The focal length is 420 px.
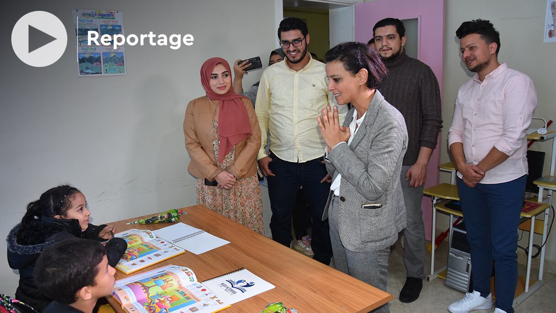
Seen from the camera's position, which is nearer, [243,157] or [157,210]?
[243,157]

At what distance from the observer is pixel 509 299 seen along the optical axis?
2438mm

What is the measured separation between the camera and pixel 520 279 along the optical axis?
2965mm

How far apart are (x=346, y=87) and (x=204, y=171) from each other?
50.8 inches

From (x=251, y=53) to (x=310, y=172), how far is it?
1343 mm

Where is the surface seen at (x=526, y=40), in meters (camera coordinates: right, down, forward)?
(1.82, -0.85, 3.06)

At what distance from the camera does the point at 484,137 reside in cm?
242

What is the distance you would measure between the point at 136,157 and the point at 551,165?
3003mm

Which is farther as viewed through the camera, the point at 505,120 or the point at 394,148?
the point at 505,120

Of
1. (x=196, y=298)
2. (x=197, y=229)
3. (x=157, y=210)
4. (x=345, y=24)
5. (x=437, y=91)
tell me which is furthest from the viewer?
(x=345, y=24)

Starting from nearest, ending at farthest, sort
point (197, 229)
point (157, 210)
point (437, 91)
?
point (197, 229)
point (437, 91)
point (157, 210)

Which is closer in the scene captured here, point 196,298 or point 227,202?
point 196,298

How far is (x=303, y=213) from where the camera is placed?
3.90m

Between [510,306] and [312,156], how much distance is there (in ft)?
4.91

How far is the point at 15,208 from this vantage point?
9.17 feet

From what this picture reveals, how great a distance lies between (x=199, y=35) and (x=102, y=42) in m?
0.75

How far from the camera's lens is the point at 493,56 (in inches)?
93.3

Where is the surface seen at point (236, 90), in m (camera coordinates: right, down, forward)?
(-0.33, -0.53, 3.34)

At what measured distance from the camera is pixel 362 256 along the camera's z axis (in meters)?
1.74

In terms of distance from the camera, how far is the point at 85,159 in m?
3.00

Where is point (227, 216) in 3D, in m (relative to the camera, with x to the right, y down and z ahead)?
(-0.33, 0.39, 2.76)

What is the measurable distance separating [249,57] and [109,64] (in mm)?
1179

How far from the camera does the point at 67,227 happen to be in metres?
1.81
